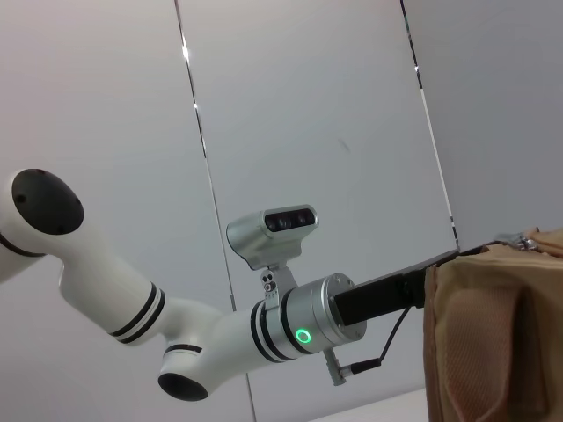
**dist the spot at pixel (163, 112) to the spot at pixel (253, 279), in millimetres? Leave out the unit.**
306

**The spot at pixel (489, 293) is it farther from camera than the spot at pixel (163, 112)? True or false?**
false

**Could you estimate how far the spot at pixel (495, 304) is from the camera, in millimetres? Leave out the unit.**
287

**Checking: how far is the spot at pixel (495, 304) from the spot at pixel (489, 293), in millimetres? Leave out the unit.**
7

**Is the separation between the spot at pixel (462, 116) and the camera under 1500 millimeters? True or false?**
true

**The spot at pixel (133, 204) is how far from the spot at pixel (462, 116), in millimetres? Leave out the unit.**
545

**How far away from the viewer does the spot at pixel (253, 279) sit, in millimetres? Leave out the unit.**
855

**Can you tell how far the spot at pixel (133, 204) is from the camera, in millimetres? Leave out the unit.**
831

